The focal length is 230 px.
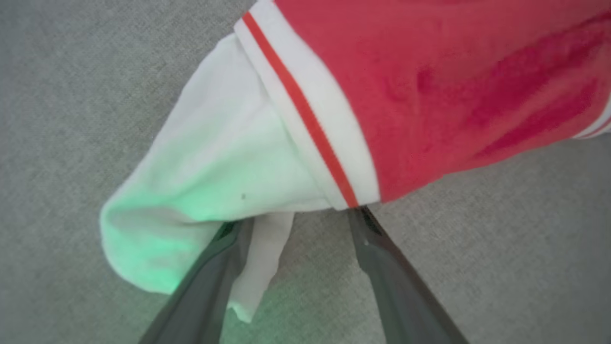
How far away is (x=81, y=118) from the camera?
10.6 centimetres

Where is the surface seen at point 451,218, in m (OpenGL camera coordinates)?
(0.074, -0.026, -0.116)

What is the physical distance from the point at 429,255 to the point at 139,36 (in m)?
0.174

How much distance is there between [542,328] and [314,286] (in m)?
0.126

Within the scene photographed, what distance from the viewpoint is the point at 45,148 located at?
0.107 m

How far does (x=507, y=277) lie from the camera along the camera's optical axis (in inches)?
4.57

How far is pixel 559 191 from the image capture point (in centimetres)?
11.6

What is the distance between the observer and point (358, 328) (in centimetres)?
11.8

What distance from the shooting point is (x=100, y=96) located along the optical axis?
0.348 ft

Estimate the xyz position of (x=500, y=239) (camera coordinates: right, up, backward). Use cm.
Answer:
(9.9, -3.7, -11.6)

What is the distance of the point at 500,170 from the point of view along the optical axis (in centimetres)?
11.5

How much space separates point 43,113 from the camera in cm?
10.7

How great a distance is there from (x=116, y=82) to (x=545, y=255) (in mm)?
229

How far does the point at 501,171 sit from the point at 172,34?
172mm

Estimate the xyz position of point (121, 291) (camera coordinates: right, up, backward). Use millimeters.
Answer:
(-85, -59, -106)

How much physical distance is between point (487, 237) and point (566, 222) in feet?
0.150

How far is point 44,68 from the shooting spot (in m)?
0.107
